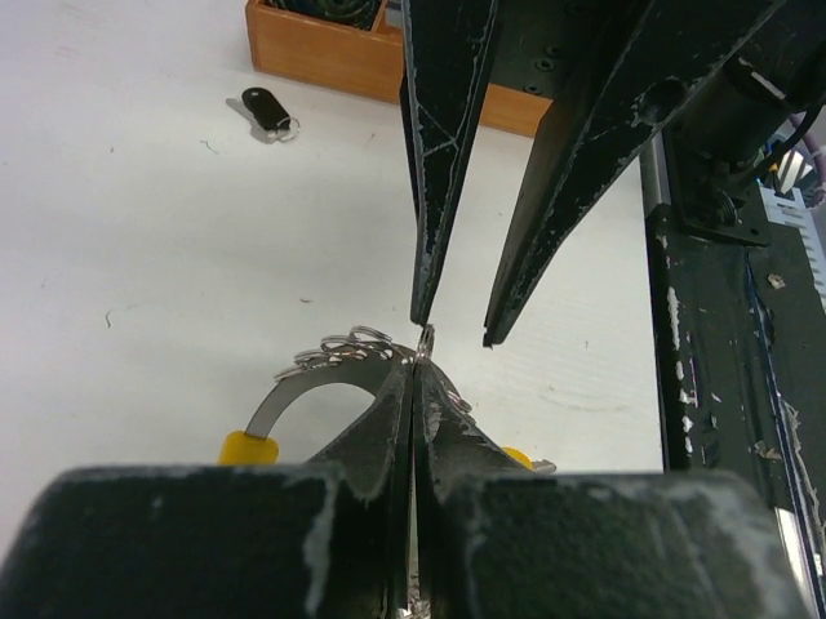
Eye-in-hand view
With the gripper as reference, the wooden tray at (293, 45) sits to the left.
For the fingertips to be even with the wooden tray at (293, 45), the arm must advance 11.4 inches.
